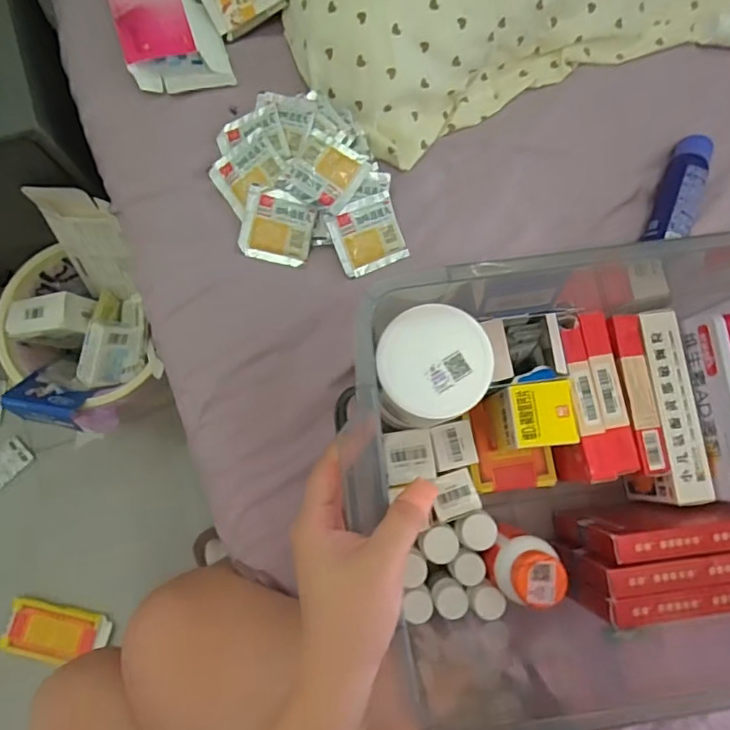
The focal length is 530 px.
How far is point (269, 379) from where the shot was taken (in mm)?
490

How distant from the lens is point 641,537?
1.268ft

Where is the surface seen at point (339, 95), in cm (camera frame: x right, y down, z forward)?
(-2.5, -26.6, 52.5)

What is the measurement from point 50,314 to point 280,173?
1.216ft

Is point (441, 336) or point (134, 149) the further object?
point (134, 149)

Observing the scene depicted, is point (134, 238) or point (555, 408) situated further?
point (134, 238)

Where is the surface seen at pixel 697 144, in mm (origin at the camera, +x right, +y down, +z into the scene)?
(334, -221, 534)

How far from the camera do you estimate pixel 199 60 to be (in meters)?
0.530

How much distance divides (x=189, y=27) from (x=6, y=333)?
425mm

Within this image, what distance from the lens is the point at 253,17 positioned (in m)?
0.532

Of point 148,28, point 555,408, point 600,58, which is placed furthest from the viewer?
point 600,58

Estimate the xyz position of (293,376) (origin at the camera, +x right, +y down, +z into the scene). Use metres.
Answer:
(-0.066, 0.011, 0.492)

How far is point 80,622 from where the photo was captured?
0.827 metres

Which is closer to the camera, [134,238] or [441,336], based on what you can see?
[441,336]

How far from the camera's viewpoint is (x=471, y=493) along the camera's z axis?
0.436 metres

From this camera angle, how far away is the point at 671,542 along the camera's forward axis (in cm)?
38.6

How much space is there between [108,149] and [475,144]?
1.194 ft

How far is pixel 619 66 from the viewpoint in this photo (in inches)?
22.74

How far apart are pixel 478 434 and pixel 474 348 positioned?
0.514 feet

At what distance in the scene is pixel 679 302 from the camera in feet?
1.490

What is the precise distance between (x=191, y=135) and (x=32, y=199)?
220mm

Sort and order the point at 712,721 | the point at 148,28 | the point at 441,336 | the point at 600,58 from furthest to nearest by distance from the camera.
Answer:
the point at 600,58 → the point at 148,28 → the point at 712,721 → the point at 441,336

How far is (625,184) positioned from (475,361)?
0.339m
